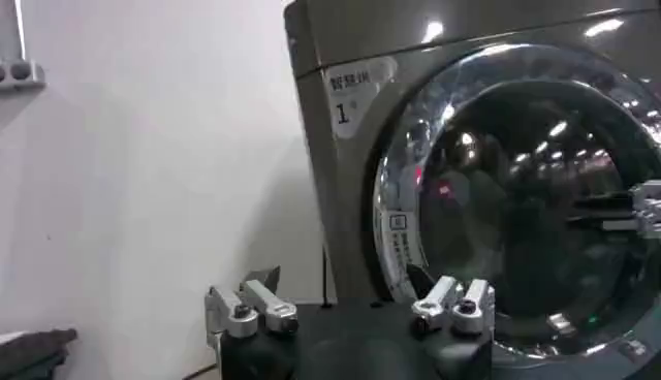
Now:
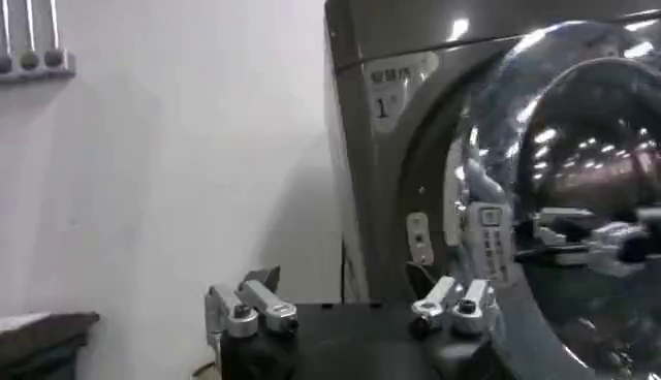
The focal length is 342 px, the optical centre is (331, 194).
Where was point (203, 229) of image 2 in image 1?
[183, 239]
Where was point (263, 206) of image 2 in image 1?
[243, 212]
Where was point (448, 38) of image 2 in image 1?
[406, 43]
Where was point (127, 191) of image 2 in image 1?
[103, 203]
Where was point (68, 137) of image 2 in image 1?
[40, 151]
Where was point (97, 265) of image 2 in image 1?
[75, 280]
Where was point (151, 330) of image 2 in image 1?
[133, 344]
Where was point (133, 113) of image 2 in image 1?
[107, 123]
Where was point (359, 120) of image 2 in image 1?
[321, 126]
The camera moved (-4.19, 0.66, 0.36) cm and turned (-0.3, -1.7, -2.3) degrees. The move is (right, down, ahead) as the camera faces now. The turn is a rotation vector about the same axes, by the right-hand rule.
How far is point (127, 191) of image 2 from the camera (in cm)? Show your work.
Match in image 1: (103, 203)
Lens distortion: small
Without the rotation = (103, 203) rotated by (0.3, 1.7, 2.3) degrees = (117, 192)
Parallax in x = 117 - 127 = -10 px
Pixels from centre = 117 - 331 = -214 px
Depth = (focal length * move right - pixels from centre * move ahead) / parallax = (342 * (-4.19) - (-214) * 0.36) / (-10) = (-1432.98 - (-77.04)) / (-10) = -1355.94 / (-10) = 135.6 cm
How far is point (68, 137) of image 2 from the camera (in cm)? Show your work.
Match in image 1: (40, 151)
Lens distortion: small
Without the rotation = (40, 151) rotated by (0.3, 1.7, 2.3) degrees = (59, 139)
Parallax in x = 59 - 68 = -9 px, too small to triangulate
Depth by eye ~ 138.6 cm
